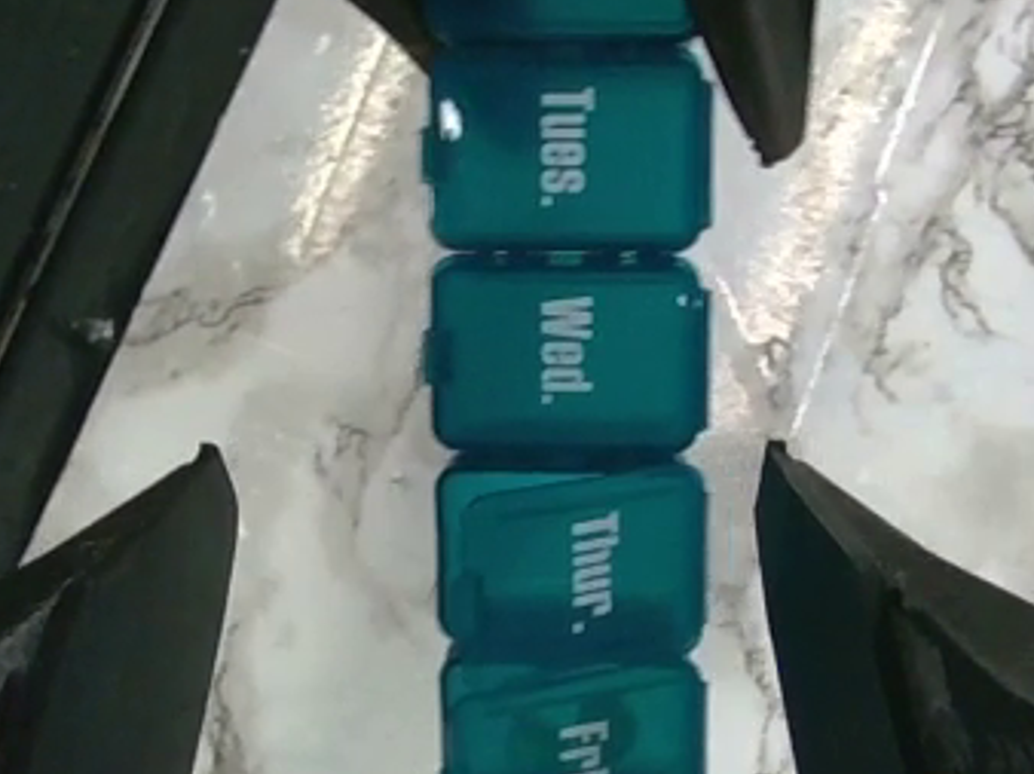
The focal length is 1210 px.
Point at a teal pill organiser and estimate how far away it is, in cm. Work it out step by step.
Position in the image: (576, 148)
Edge pixels: (426, 149), (708, 149)
Apparent size = 708 - 426 = 282 px
True size ~ 3.9 cm
Distance = focal length * true size / apparent size = 1210 * 3.9 / 282 = 16.7 cm
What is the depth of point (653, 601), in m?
0.166
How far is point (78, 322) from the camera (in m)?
0.335
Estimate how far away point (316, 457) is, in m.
0.327
